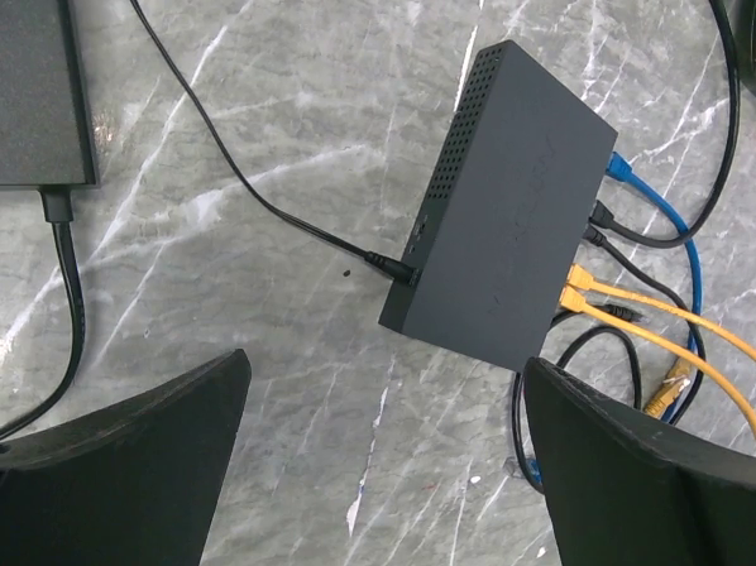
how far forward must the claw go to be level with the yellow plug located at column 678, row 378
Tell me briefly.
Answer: Approximately 13.5cm.
